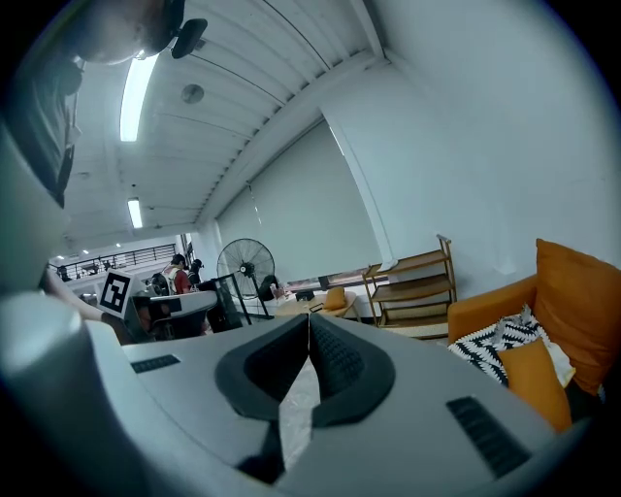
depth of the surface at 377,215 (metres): 1.28
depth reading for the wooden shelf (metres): 1.14
